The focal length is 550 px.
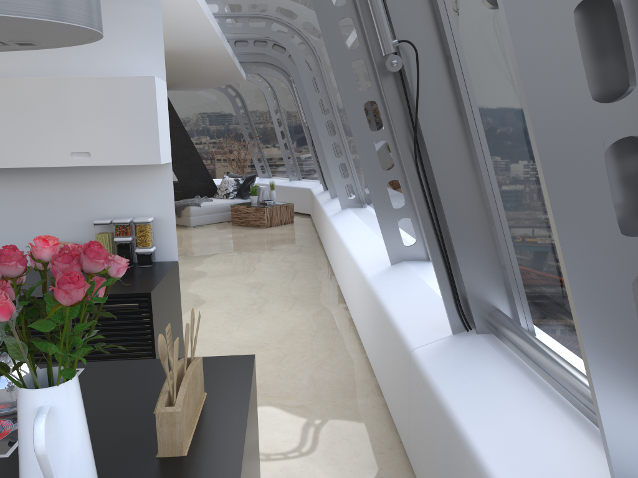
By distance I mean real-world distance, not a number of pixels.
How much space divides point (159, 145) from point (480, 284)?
2.00 m

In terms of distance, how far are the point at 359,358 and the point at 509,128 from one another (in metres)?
2.58

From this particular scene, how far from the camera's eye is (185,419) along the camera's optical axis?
1444 mm

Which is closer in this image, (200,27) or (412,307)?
(412,307)

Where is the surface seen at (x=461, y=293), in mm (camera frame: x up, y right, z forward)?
(-259, 676, 2623)

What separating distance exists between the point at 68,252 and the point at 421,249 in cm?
330

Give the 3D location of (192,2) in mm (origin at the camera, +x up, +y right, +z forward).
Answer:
(2142, -1140, 4993)

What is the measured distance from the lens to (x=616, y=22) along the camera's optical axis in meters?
1.20

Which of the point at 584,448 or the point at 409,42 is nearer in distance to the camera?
the point at 584,448

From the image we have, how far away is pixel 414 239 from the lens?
4655 millimetres

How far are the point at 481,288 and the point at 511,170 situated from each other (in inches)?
25.1

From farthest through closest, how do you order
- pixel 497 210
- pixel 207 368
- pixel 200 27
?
pixel 200 27 > pixel 497 210 > pixel 207 368

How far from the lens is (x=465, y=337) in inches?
102

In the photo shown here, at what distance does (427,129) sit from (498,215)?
0.49 m

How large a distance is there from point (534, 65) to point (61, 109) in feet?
9.46

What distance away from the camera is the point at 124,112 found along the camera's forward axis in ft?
10.6

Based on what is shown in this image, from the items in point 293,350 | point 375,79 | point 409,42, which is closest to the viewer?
point 409,42

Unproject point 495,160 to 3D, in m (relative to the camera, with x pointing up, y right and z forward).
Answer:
(0.32, 0.72, 2.26)

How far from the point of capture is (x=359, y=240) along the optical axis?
5.37m

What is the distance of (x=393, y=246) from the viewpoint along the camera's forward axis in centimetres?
413

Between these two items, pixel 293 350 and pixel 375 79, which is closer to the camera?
pixel 375 79

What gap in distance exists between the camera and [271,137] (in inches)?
535

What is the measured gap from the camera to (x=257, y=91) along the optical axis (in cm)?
1317
